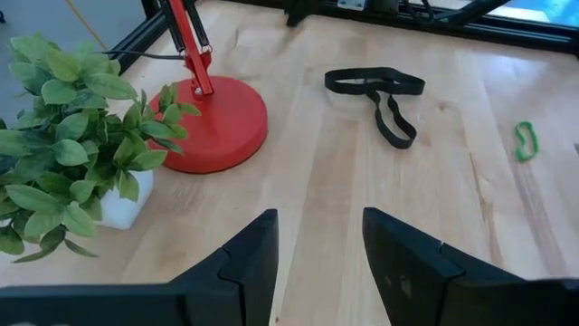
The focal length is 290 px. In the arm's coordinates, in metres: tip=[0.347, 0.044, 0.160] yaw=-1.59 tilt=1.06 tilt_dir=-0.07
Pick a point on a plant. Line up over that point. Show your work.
Plant: at (73, 148)
Going straight down, the gripper lands at: (289, 324)
Error right in the image ≈ -0.133 m
Error up in the image ≈ 0.059 m
Image right, in the arm's axes = (cos(yaw), sin(yaw)) = (cos(-1.59), sin(-1.59)) = (-0.019, -1.000)
Image up, in the arm's axes = (-sin(yaw), cos(yaw)) = (1.000, -0.019)
Move = error right × image right + error up × image up = -0.133 × (-0.019, -1.000) + 0.059 × (1.000, -0.019) = (0.062, 0.132) m
Target = tip + move = (0.347, 0.044) + (0.062, 0.132) = (0.409, 0.176) m
Length of the move = √(0.062² + 0.132²) = 0.146 m
Already lined up (within 0.02 m)? 0.146 ≥ 0.02, so no
